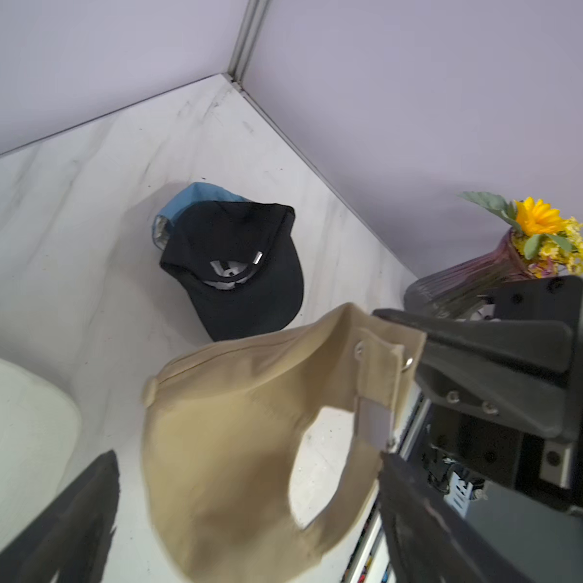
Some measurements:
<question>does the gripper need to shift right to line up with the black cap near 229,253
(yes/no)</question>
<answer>no</answer>
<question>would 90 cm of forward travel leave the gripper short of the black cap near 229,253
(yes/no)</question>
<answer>no</answer>
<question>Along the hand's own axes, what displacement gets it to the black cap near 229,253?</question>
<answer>3.8 cm left, 10.5 cm down and 43.2 cm forward</answer>
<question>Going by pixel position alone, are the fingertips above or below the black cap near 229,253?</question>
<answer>below</answer>
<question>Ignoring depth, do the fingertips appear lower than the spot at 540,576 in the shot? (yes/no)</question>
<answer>no</answer>
